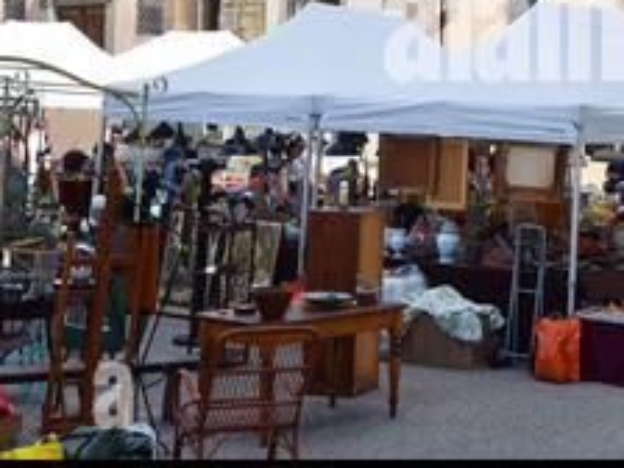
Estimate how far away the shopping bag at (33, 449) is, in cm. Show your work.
Edges: (0, 453), (65, 453)
Actual span ≈ 28.3 cm
Span in pixels = 65 - 0 = 65 px
Focal length ≈ 1560 px
Distance = focal length · actual span / span in pixels = 1560 · 28.3 / 65 = 679.2 cm
